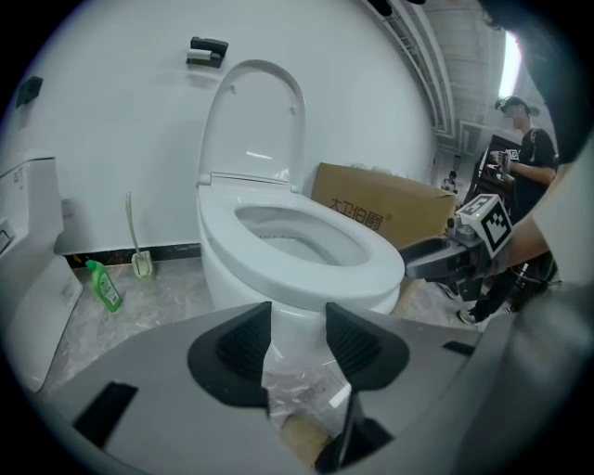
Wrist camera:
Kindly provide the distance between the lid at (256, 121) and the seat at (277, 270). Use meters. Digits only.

0.561

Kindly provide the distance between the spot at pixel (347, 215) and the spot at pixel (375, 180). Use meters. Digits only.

0.235

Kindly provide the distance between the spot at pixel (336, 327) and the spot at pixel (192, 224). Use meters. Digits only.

0.817

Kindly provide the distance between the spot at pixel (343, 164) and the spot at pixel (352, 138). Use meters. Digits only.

0.228

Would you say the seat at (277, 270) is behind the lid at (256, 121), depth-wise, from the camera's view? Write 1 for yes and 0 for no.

0

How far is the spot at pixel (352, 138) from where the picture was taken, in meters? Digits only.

0.944

